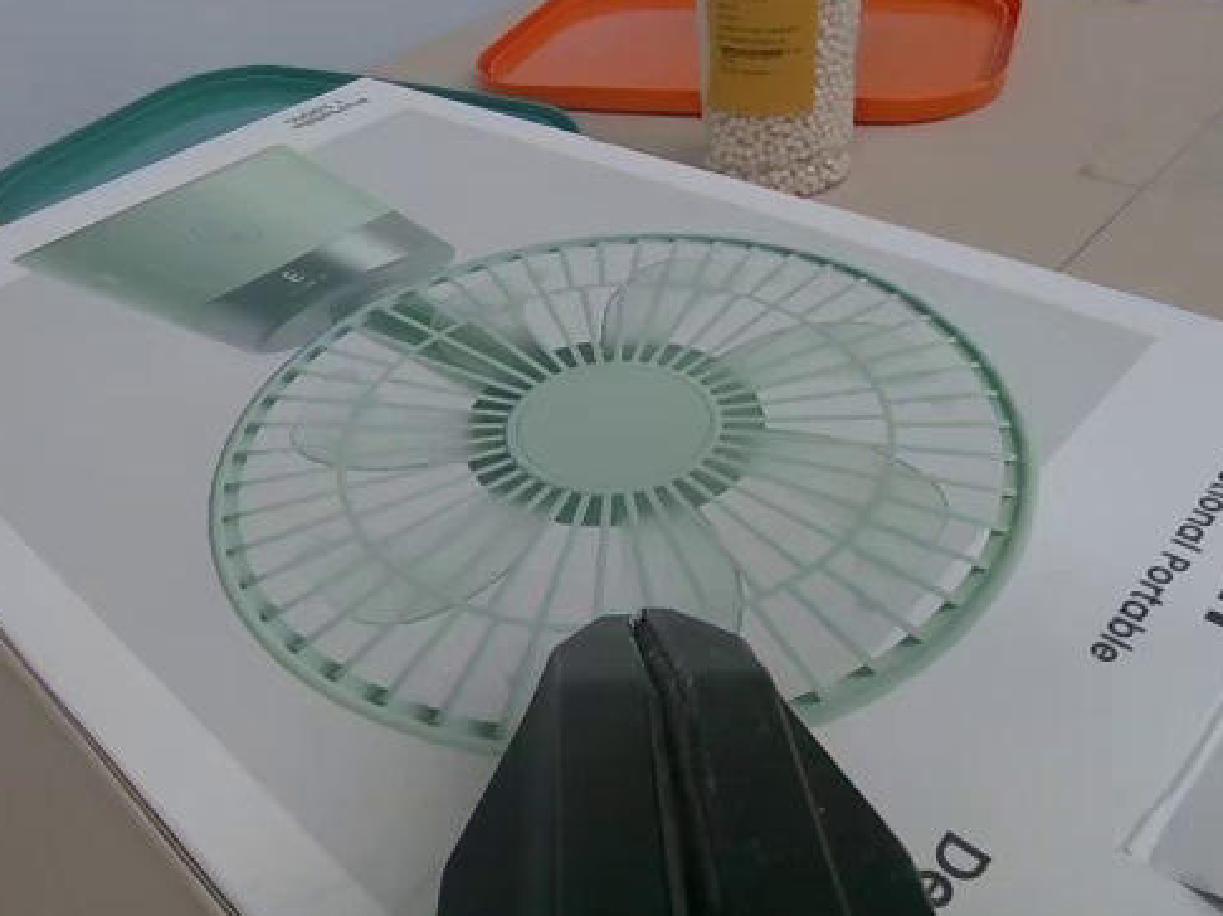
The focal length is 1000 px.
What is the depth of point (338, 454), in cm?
13.8
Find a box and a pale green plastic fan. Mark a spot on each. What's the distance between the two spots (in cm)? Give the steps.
Box: pixel (290, 429), depth ≈ 14.3 cm
Pale green plastic fan: pixel (715, 429), depth ≈ 13.6 cm
Difference across the image ≈ 6.0 cm
Depth difference = 14.3 − 13.6 = 0.7 cm
Distance = √(difference across the image² + depth difference²) = √(6.0² + 0.7²) = 6.0 cm
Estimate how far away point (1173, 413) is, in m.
0.134
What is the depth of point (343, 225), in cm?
18.7
